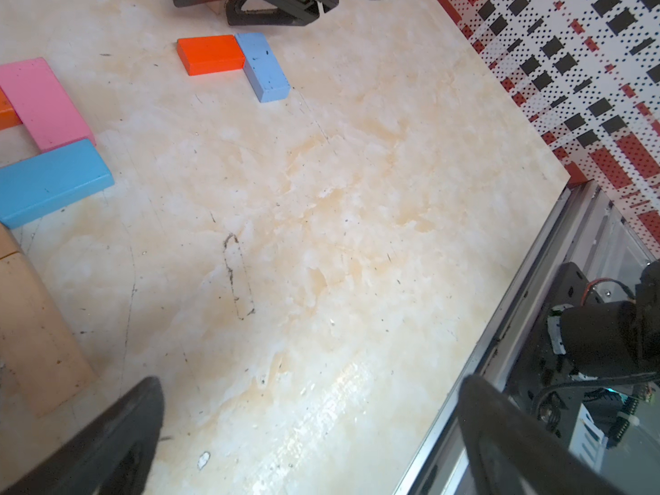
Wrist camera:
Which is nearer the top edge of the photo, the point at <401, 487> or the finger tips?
The finger tips are nearer the top of the photo than the point at <401, 487>.
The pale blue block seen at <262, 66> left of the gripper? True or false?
true
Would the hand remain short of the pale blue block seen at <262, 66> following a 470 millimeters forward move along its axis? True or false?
false
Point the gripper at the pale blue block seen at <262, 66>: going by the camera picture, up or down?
Up, as the camera sees it.
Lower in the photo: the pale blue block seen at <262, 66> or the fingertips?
In the photo, the fingertips appear lower than the pale blue block seen at <262, 66>.
